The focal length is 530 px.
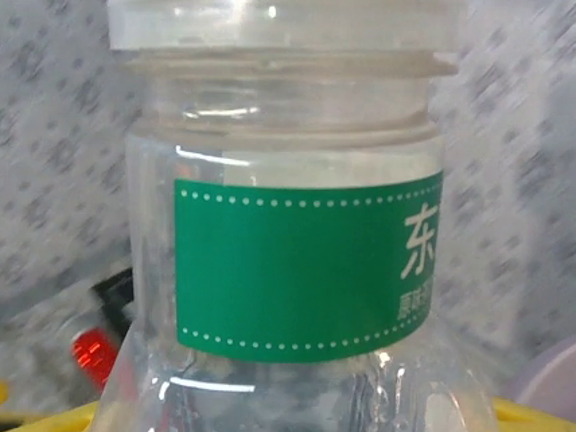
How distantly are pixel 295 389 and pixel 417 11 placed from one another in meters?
0.051

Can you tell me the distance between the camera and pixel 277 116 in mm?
64

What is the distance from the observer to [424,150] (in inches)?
2.73

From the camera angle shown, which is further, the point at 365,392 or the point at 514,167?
the point at 514,167

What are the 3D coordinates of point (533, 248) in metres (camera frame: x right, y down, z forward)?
(0.241, 0.032, 0.516)

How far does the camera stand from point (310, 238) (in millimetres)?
62

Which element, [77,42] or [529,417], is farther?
[77,42]

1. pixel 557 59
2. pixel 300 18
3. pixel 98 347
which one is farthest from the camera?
pixel 98 347

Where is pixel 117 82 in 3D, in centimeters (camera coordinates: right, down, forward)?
(-23.1, -18.0, 70.9)

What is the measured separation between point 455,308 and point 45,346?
50.6 centimetres

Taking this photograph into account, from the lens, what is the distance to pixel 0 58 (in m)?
0.595

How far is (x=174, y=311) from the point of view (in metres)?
0.070

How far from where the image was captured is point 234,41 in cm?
6.2

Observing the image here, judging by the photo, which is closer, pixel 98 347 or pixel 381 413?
pixel 381 413

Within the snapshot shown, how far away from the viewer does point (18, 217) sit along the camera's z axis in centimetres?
69.0

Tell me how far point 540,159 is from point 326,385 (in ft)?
1.530

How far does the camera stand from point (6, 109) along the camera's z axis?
624 mm

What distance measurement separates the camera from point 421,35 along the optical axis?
0.070 metres

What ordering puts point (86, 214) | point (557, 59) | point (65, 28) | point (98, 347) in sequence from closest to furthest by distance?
1. point (557, 59)
2. point (98, 347)
3. point (65, 28)
4. point (86, 214)

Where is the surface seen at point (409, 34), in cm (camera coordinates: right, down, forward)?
(1.6, -2.4, 6.9)

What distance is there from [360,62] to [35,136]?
2.256 ft

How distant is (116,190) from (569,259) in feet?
1.964
